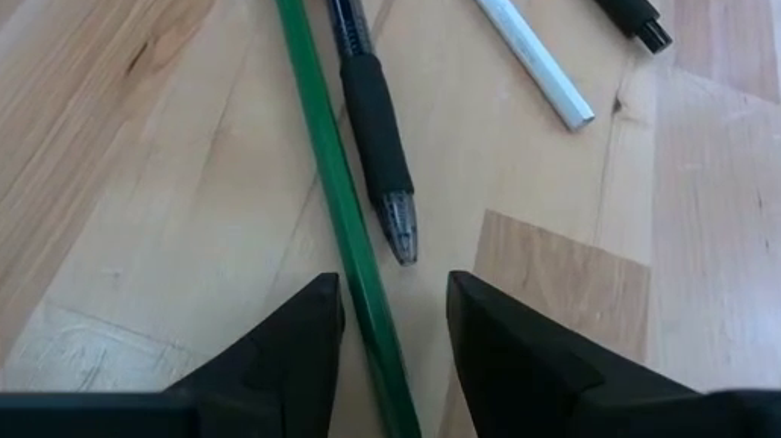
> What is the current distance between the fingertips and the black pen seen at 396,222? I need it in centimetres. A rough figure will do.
2 centimetres
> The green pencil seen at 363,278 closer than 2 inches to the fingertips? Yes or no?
yes
